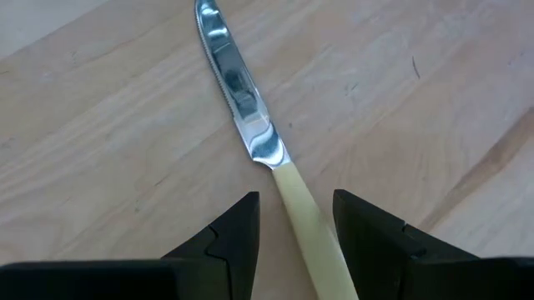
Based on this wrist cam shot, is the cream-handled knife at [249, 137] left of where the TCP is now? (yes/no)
Yes

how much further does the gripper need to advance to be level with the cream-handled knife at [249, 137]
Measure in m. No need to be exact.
0.03 m

